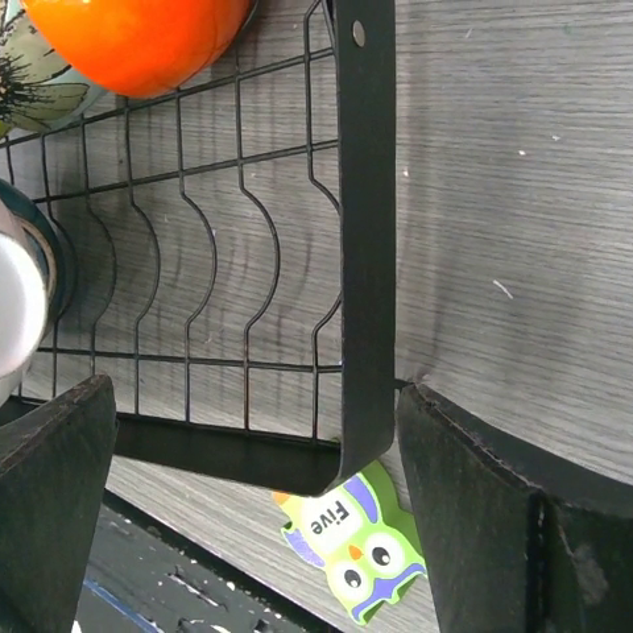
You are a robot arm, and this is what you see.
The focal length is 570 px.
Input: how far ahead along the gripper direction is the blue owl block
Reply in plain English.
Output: Roughly 0.7 centimetres.
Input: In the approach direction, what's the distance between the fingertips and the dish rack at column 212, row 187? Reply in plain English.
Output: 15.5 centimetres in the pointing direction.
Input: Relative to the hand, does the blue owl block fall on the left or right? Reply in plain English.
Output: For the blue owl block, it's right.
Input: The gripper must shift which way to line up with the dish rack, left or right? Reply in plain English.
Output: Left for the dish rack.
